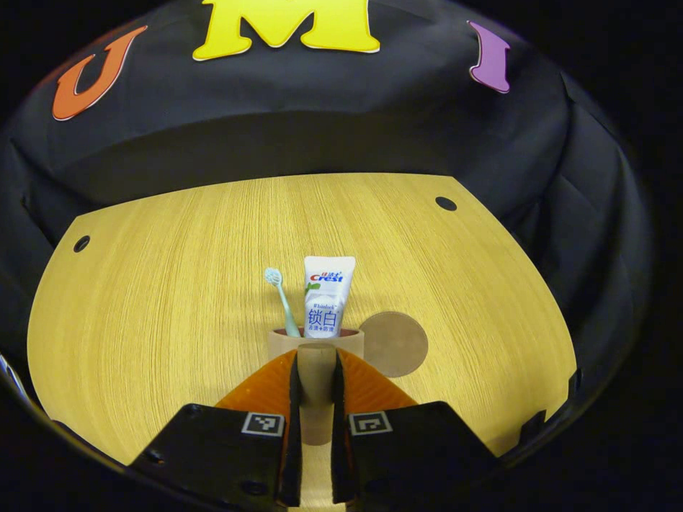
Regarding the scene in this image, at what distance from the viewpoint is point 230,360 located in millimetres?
242

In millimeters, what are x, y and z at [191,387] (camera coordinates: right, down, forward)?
(-190, 195, 205)

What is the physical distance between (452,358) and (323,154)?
53.0cm

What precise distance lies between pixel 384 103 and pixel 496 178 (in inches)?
19.99

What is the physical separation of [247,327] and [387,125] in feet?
1.806

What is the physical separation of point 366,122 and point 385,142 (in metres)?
0.078

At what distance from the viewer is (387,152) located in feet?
1.694

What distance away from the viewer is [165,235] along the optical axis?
363 millimetres

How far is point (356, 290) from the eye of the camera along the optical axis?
0.336 metres

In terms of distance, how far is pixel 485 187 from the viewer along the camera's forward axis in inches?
26.12

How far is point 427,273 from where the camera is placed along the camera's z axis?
0.369 m

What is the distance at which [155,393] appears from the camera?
181 mm

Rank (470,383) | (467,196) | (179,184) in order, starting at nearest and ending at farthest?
1. (470,383)
2. (179,184)
3. (467,196)

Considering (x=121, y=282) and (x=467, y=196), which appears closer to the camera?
(x=121, y=282)

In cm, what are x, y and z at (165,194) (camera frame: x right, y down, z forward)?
(-45.4, -19.0, 45.2)

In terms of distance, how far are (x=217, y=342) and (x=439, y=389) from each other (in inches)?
12.37

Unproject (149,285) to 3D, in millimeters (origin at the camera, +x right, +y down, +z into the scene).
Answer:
(-325, 57, 290)

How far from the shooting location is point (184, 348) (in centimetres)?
23.8

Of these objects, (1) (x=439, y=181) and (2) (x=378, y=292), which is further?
(1) (x=439, y=181)

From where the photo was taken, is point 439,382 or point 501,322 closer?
point 439,382

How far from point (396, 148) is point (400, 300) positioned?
1.388ft

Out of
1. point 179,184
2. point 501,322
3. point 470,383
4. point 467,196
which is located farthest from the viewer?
point 467,196

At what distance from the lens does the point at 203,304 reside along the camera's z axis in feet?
0.942
